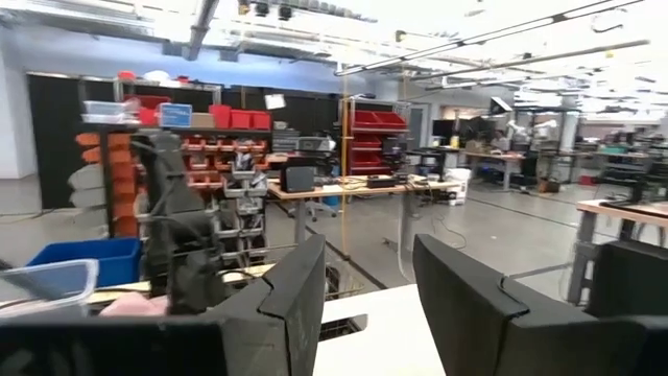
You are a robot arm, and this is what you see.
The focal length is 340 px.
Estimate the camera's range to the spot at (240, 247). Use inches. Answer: Maybe 97.6 in.
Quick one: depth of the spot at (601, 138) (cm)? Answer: The camera is 524.0 cm from the spot at (601, 138).
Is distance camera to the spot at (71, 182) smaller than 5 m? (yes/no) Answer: yes
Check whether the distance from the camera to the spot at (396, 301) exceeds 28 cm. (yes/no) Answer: yes
